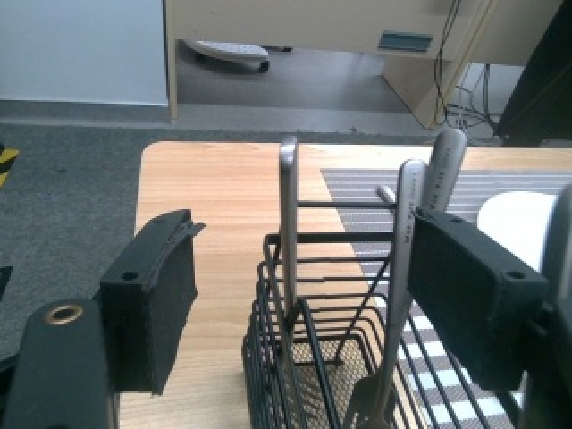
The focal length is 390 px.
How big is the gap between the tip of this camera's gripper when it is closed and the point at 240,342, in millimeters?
193

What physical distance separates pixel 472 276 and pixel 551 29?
1.650 metres

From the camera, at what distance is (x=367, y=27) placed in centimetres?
145.8

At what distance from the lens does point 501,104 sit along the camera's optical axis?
1872 mm

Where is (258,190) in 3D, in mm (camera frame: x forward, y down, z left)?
(402, -25, 29)

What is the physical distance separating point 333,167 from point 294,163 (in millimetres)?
369

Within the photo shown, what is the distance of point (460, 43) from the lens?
1.575 metres

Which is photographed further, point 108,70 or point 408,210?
point 108,70

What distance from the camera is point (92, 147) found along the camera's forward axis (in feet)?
4.382

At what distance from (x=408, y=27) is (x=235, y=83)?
796 millimetres

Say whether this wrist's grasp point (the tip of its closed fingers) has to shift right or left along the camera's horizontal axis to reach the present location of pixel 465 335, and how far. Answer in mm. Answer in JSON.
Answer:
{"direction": "right", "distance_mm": 32}

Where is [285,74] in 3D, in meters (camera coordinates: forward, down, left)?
(2.010, -0.729, 0.007)

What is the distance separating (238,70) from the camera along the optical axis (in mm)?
1944

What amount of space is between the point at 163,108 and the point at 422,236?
1.533 m

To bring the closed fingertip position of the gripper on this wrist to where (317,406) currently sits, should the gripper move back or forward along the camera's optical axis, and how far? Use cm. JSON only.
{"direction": "forward", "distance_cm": 13.3}

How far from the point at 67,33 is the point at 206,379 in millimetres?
1370

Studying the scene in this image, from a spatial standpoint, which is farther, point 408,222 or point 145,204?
point 145,204

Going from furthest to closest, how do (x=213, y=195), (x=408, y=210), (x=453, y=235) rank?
(x=213, y=195), (x=408, y=210), (x=453, y=235)

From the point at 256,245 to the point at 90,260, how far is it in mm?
837

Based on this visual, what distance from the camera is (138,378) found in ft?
0.230

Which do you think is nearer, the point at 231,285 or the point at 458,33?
the point at 231,285

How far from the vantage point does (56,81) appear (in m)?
1.324

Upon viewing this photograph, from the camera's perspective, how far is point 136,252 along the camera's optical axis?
0.075 meters

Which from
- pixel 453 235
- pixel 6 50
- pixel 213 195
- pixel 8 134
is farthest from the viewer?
pixel 8 134

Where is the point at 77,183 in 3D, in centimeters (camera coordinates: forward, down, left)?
(120.4, -10.1, 67.2)

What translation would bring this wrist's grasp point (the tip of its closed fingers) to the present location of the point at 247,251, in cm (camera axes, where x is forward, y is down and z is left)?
(22.8, 2.6, 3.8)

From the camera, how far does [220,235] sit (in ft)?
1.146
